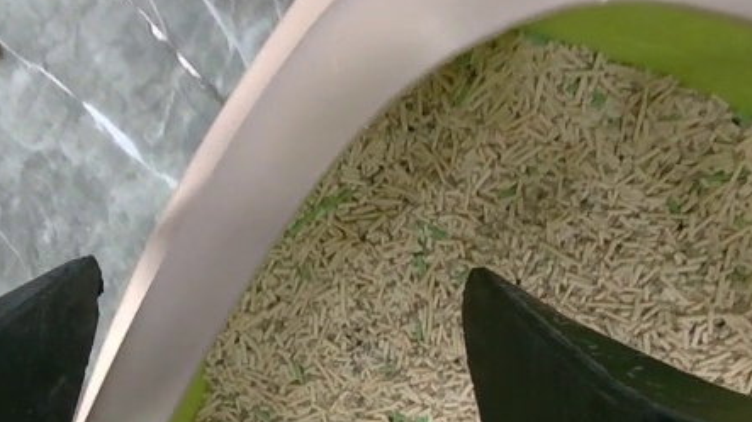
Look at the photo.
[INFO] jaw tip to the granules at (x=581, y=180) distance: 121 millimetres.
